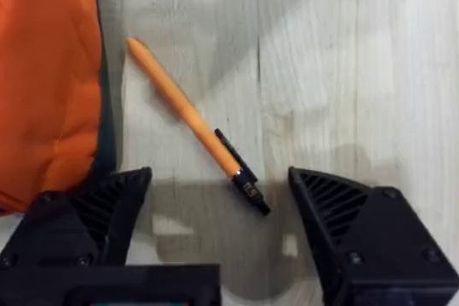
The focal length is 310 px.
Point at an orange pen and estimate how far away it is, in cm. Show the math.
Pixel: (191, 120)
Endpoints: (127, 40), (270, 208)
Span in pixels = √((270 - 127)² + (208 - 40)²) = 221 px
Real span ≈ 14.6 cm
Distance = focal length × real span / span in pixels = 310 × 14.6 / 221 = 20.5 cm
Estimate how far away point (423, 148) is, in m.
0.210
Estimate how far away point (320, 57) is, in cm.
21.1
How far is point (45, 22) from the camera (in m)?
0.148
